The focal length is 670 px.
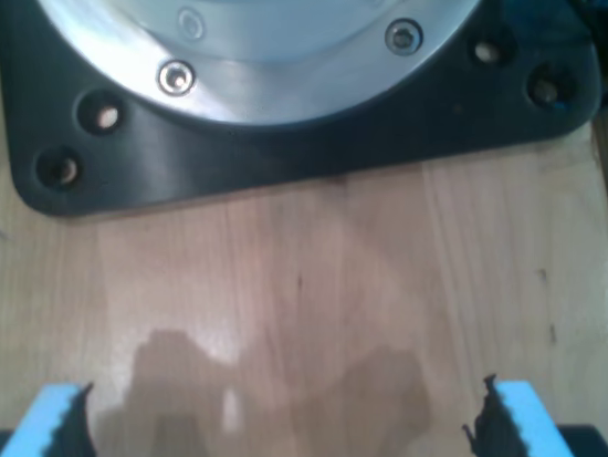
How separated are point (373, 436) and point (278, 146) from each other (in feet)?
0.242

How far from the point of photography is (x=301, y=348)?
6.60 inches

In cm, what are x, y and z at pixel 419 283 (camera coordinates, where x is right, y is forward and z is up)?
(2.8, 16.7, -1.4)

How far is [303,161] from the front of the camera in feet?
0.536

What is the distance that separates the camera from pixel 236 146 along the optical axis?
15.8 centimetres

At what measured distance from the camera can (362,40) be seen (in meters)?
0.129

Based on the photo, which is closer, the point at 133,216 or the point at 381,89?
the point at 381,89

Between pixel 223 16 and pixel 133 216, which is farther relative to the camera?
pixel 133 216

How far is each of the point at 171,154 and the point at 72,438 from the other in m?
0.074

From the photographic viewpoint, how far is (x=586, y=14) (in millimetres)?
157

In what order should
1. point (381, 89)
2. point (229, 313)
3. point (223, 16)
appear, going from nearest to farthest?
point (223, 16), point (381, 89), point (229, 313)

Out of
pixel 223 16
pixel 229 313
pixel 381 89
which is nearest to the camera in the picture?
pixel 223 16

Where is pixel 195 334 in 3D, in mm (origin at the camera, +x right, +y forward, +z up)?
(-27, 170, -27)

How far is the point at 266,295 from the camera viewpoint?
16.9 cm

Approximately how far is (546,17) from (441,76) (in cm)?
3.4

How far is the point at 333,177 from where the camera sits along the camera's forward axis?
0.556ft

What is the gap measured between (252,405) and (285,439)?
1.2 cm

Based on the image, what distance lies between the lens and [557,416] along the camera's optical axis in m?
0.163

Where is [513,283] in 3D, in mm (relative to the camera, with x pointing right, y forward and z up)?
(51, 165, -13)

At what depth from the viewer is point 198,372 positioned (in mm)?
169

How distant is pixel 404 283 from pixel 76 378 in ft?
0.280

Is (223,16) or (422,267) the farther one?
(422,267)

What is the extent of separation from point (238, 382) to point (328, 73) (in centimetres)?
7.8
